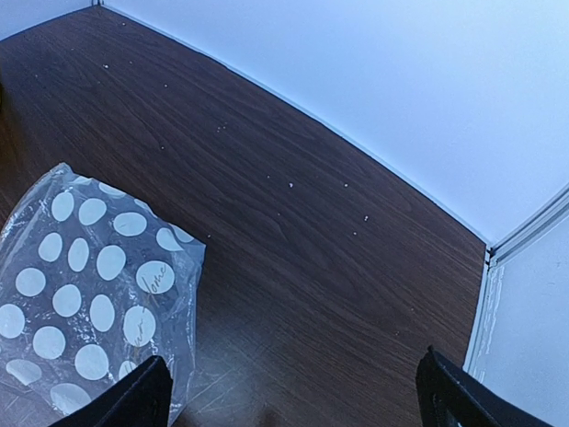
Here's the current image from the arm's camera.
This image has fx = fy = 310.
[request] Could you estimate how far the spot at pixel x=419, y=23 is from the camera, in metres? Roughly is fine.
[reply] 0.36m
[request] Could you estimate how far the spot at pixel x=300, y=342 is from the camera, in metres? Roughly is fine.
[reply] 0.30m
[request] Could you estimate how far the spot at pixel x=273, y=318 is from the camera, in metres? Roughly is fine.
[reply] 0.30m
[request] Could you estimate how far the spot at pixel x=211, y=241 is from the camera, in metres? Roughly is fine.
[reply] 0.34m
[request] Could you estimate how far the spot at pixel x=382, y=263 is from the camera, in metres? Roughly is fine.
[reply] 0.38m
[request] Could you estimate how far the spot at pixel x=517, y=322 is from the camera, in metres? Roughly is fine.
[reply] 0.35m
